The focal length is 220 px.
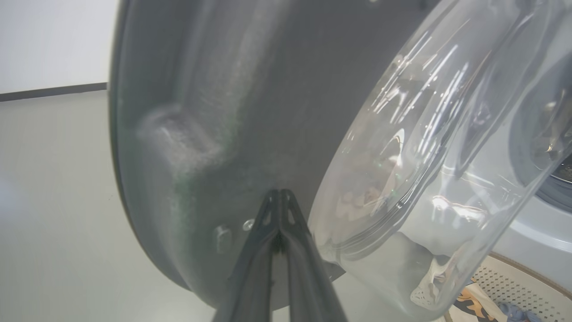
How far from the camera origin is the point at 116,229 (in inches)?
22.51

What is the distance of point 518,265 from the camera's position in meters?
0.45

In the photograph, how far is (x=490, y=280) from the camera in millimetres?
499

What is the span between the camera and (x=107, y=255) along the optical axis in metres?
0.53

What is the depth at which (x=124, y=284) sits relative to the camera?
49.1cm

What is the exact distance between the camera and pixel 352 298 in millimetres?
521

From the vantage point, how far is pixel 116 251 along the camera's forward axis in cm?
54.3
